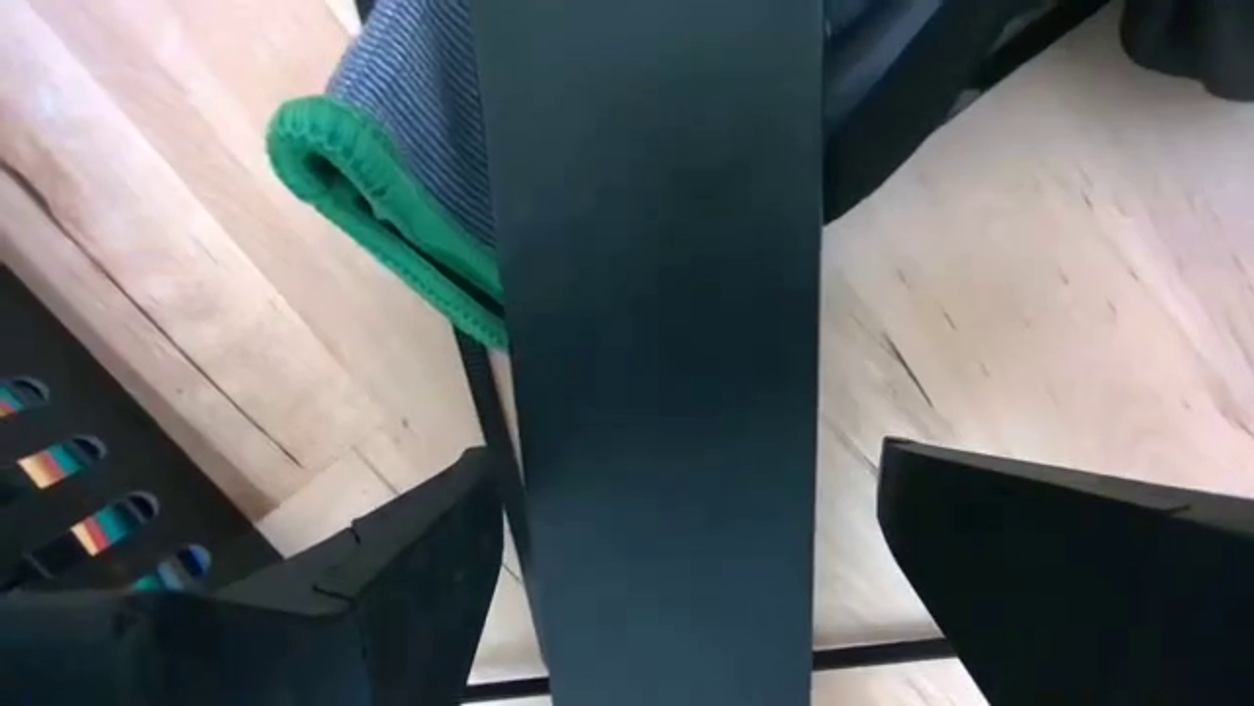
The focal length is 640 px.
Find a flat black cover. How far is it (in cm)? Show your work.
Position in the image: (647, 295)
Endpoints: (510, 353), (816, 353)
Size in the image = 816 - 510 = 306 px
Real size ≈ 4.2 cm
Depth = focal length × real size / size in the image = 640 × 4.2 / 306 = 8.8 cm
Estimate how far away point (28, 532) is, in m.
0.10
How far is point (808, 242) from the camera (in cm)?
8.2
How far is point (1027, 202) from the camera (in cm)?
10.9
